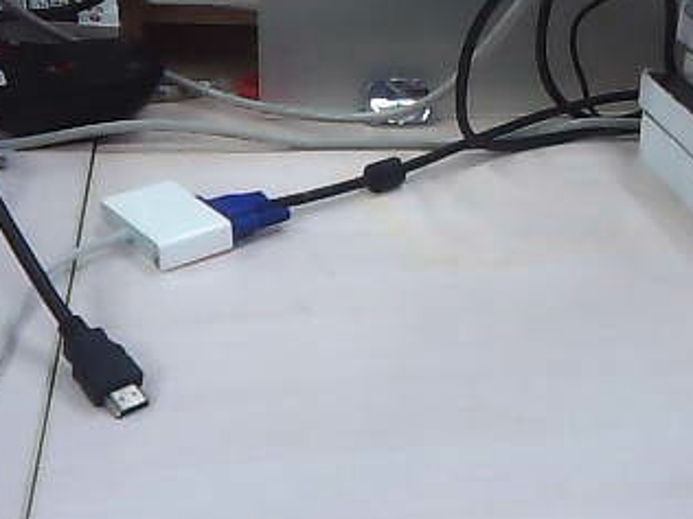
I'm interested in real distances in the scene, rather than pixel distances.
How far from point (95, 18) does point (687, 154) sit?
1.219 feet

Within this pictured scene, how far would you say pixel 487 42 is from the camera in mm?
614

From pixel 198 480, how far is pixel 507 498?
10.4 cm

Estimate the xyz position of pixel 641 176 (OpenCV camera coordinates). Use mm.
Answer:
(172, -49, 574)

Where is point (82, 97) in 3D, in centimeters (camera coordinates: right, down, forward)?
(-15.2, -9.3, 59.2)

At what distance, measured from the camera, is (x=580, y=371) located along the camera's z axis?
0.397 metres

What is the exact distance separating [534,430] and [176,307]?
0.534 ft

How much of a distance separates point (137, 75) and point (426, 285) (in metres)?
0.253

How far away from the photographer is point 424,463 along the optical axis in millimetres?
345

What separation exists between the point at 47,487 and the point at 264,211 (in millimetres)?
198

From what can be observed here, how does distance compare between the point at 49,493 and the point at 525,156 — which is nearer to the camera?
the point at 49,493

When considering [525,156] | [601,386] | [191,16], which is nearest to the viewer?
[601,386]

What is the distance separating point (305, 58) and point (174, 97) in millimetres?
88

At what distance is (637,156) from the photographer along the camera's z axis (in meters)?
0.596

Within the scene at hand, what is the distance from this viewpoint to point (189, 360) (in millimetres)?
397

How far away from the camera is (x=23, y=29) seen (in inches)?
24.57

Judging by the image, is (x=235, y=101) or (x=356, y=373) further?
(x=235, y=101)

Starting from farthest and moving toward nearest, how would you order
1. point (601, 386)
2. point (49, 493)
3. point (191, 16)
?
point (191, 16), point (601, 386), point (49, 493)

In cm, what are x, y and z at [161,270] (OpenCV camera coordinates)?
(-8.4, 0.5, 45.8)

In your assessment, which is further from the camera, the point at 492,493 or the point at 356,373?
the point at 356,373

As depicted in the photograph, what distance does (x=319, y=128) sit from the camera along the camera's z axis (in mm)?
614

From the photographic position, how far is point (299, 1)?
2.003 ft

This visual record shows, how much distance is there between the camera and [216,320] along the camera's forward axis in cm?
42.2
